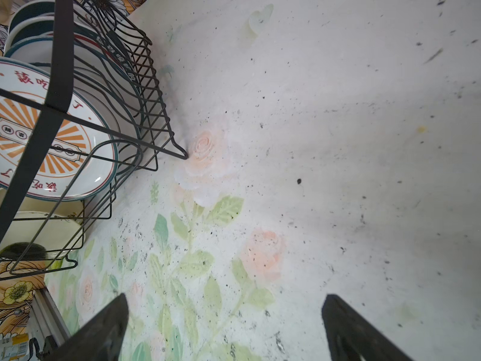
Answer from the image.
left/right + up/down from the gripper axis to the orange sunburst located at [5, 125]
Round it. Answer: left 10 in; up 2 in
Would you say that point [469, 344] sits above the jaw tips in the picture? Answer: no
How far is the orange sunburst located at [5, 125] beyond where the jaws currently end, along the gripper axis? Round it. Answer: 8 in
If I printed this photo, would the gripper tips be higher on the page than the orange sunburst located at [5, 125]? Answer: no
